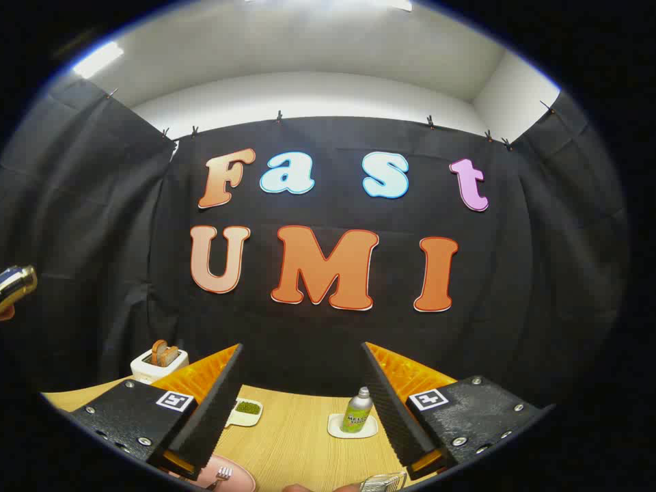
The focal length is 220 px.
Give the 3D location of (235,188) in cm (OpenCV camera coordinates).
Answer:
(-39.8, -29.2, 89.3)

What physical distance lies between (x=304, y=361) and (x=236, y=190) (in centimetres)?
86.2

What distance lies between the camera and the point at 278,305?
2.633 ft

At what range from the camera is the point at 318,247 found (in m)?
0.813

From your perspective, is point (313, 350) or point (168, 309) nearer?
point (313, 350)

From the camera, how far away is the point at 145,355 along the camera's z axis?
408mm

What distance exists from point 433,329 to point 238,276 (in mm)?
802

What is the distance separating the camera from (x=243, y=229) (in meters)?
0.856

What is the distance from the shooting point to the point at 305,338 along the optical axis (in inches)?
30.43

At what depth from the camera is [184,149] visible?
96.3 centimetres

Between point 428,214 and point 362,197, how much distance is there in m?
0.263

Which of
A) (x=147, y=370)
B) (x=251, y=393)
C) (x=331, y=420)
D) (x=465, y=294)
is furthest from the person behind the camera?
(x=465, y=294)

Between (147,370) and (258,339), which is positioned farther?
(258,339)

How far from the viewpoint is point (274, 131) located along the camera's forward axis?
92.3cm

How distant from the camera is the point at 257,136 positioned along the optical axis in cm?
93.0

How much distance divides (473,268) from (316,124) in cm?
97.5

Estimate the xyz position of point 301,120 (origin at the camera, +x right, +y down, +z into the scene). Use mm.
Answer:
(-112, -697, 919)
